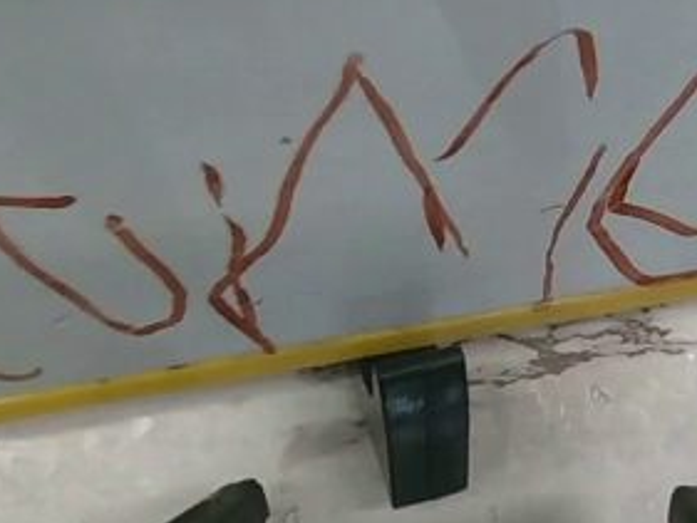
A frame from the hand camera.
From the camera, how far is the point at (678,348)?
17.3 cm
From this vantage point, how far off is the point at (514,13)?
10.0 cm
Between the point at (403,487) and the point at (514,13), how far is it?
7.7 cm
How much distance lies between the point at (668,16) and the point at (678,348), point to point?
8.6 cm
